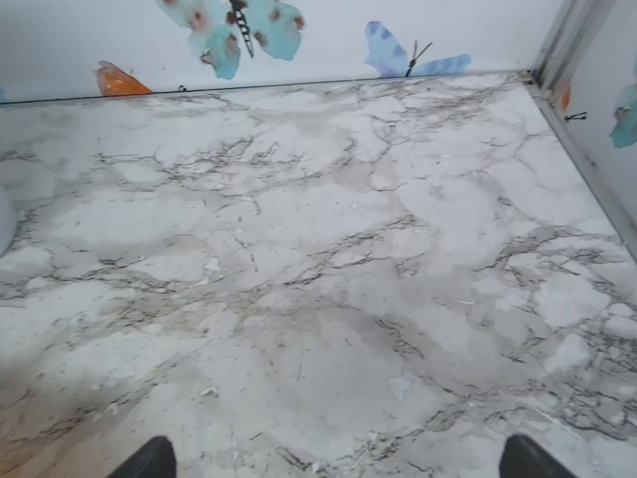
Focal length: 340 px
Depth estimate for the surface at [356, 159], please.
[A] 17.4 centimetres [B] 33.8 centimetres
[B]
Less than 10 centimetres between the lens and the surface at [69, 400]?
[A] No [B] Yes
[A]
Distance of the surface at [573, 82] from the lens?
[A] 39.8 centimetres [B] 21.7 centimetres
[A]
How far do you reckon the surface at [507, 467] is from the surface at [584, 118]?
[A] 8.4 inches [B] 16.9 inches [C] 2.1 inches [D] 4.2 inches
[B]
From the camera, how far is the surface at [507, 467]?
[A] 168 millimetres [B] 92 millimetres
[B]
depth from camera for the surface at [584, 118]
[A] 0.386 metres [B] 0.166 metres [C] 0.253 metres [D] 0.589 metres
[A]
